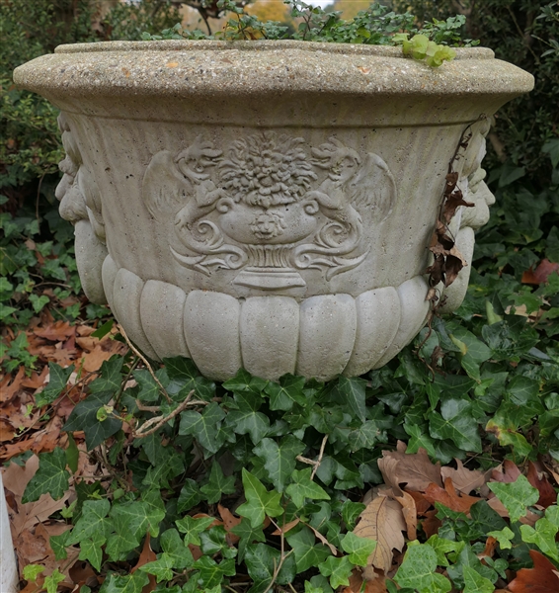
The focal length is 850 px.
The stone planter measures 49.8 centimeters across.
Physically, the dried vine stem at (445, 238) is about 33.0 centimeters in length.
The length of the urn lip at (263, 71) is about 54.2 centimeters.
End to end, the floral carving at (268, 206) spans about 27.9 centimeters.
